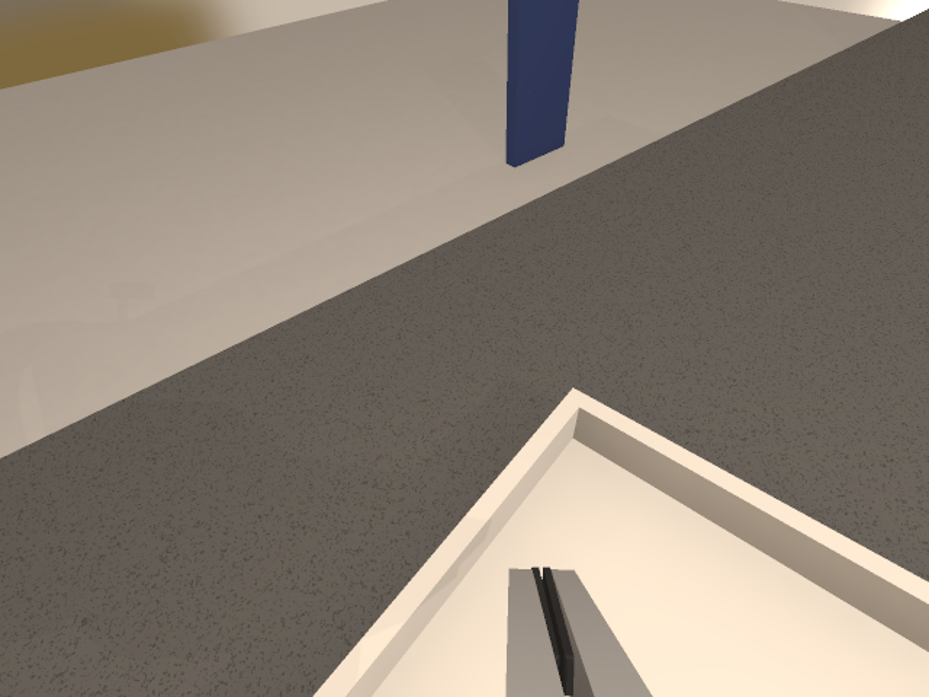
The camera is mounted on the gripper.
<question>Before approaching the spot at pixel column 494, row 317, how far must I move horizontally and vertically to be lined up (millimetres)? A rough figure will do. Count right and down as positive.</question>
<answer>(-8, -66)</answer>
<question>Robot: what's my move to the spot at pixel column 22, row 646 in my own frame, on all axes (millimetres)? A rough figure will do. Use signs: + is right and down and forward.</question>
<answer>(-168, 39, 22)</answer>
<question>How far does the TCP still need to travel forward to reach the level of the spot at pixel column 494, row 317 (millimetres)? A rough figure will do.</question>
<answer>136</answer>
<question>Please give the horizontal and the vertical move that line up the jaws with the spot at pixel column 128, row 420. Give it in millimetres. A rough figure will do. Use signs: + is right and down.</question>
<answer>(-177, -20)</answer>
<question>What is the distance between the camera and the spot at pixel column 128, row 420 (millimetres)? A rough figure will do.</question>
<answer>227</answer>
